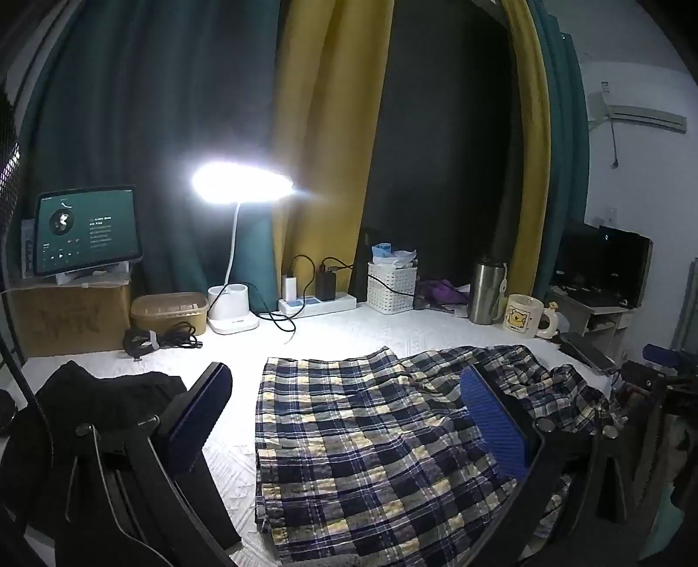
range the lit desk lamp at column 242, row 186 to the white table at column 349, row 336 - 34.8cm
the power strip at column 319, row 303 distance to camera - 63.5cm
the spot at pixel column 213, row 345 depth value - 44.2cm
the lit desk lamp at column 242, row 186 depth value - 37.8cm
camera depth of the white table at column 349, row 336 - 53.9cm
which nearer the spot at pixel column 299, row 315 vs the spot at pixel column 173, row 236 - the spot at pixel column 173, row 236
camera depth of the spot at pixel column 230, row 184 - 36.4cm
